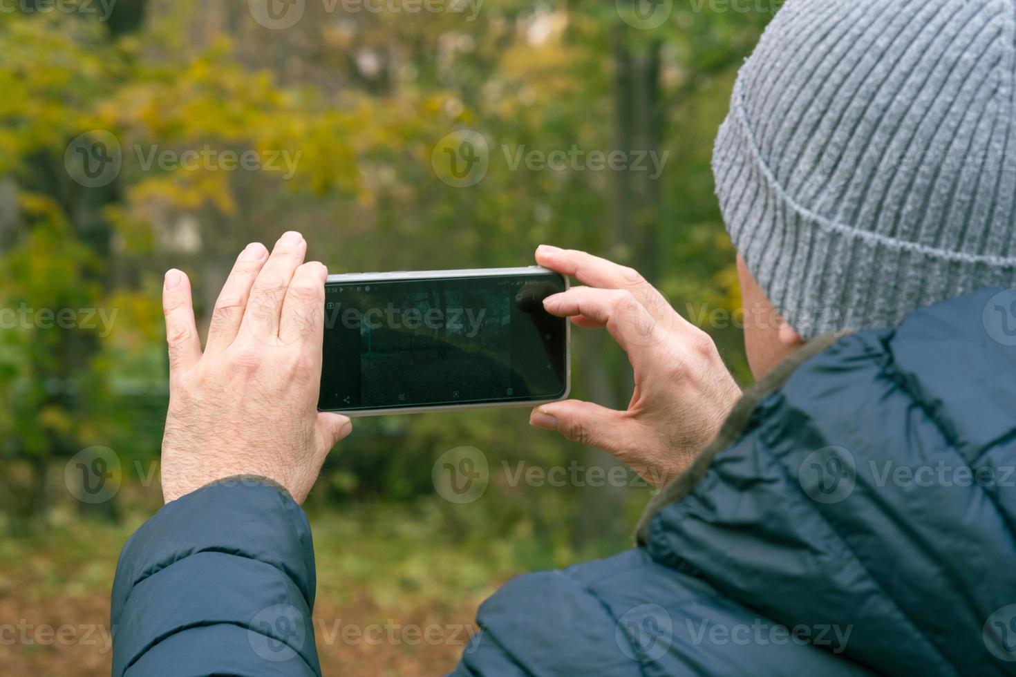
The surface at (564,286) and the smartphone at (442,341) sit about 7.9 cm from each other.
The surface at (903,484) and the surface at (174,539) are 30.6 cm apart.
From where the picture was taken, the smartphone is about 81.9 cm away.
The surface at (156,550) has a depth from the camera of 60.5 cm.
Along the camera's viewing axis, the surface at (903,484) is 51.9 cm out.
